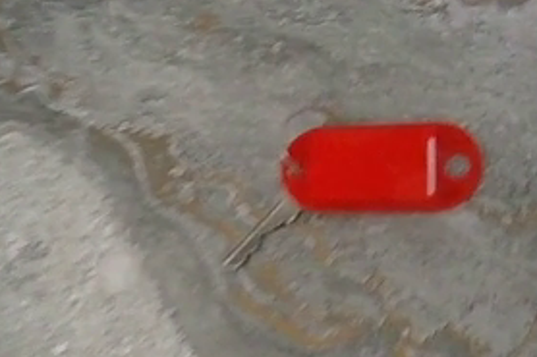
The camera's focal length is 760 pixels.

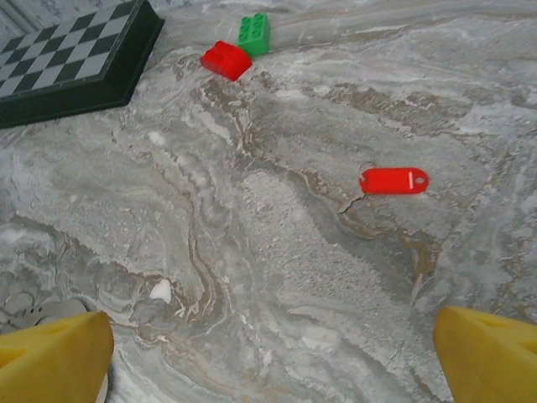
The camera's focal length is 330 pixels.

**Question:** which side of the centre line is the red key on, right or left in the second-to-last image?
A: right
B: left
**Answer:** A

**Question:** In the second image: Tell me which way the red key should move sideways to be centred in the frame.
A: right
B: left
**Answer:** B

